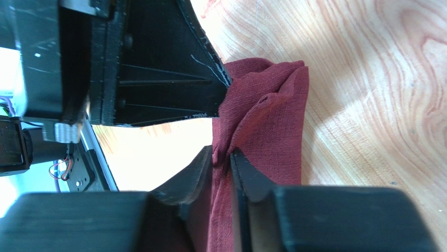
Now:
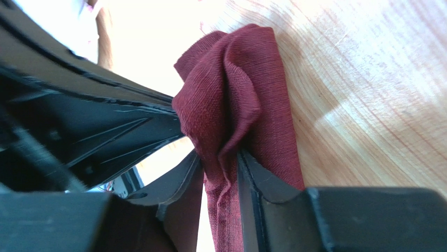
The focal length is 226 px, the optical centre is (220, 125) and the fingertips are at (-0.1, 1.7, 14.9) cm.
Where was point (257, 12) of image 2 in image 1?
[250, 38]
